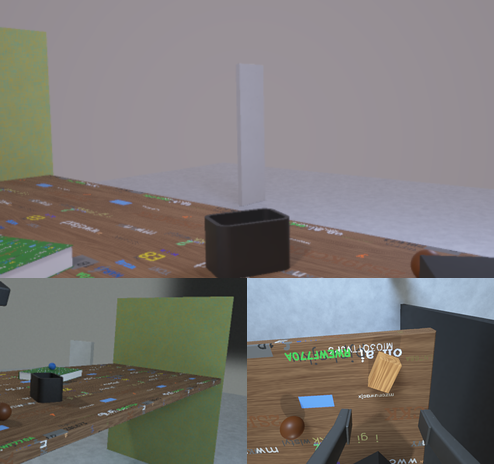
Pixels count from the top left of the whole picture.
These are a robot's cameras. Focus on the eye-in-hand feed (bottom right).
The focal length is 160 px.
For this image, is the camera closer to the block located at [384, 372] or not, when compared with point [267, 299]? yes
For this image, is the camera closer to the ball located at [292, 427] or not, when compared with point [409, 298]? yes
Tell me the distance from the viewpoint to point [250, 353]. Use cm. 24.2 cm
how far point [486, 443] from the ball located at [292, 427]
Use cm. 29.5 cm
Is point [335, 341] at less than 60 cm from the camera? yes
